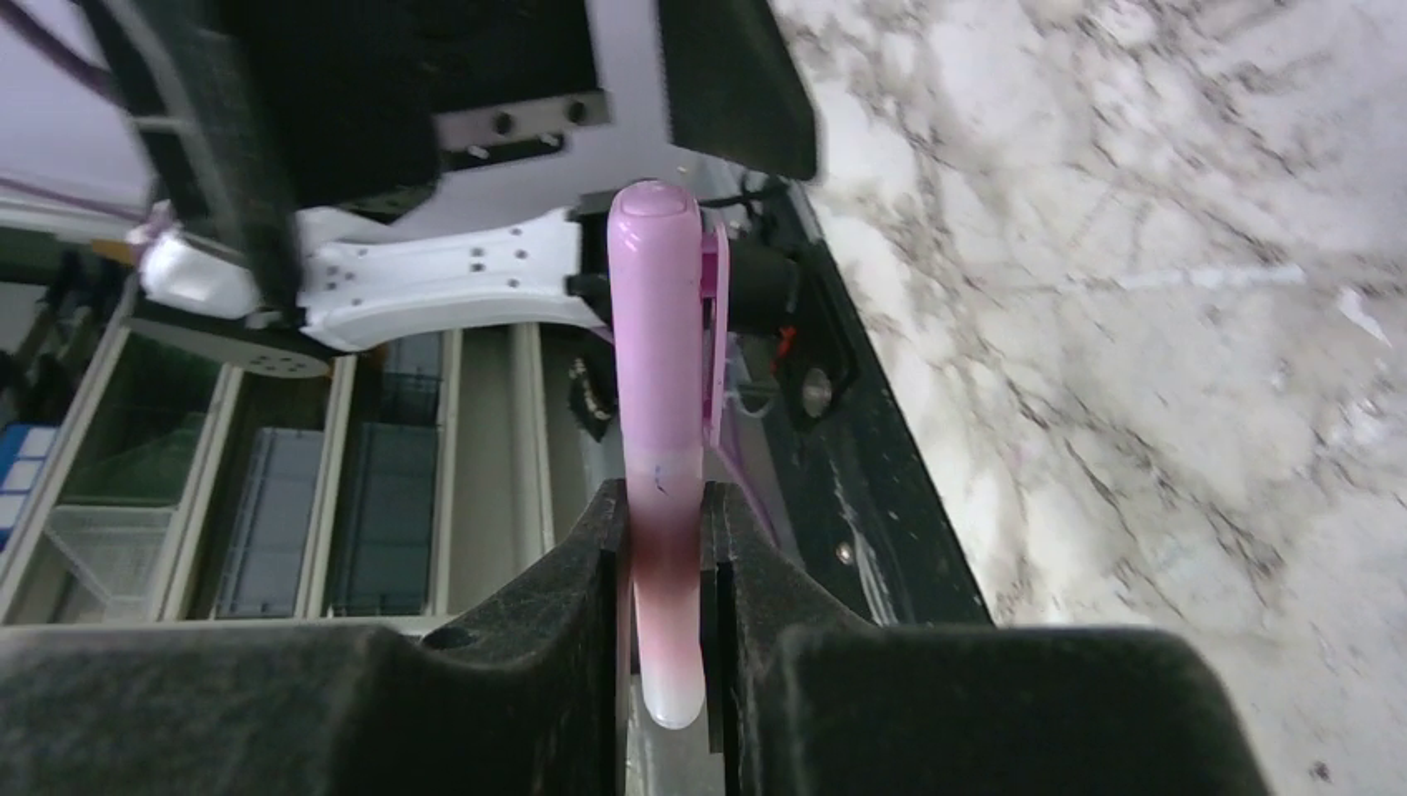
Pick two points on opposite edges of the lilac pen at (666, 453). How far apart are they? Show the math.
Physical size: about 1.4 cm
Edge pixels: (625, 454), (703, 453)
Size in the image = sqrt((703 - 625)^2 + (454 - 453)^2) = 78 px
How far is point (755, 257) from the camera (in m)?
0.47
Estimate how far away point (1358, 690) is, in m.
0.19
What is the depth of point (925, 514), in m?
0.36
